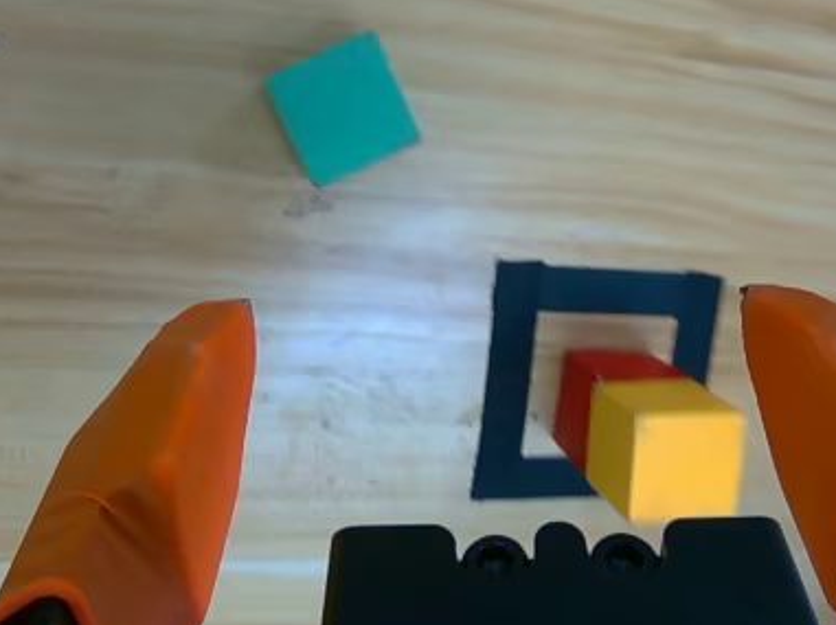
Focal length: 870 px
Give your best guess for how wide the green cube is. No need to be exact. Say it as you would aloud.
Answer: four centimetres
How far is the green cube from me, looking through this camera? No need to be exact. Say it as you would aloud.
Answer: twenty-nine centimetres
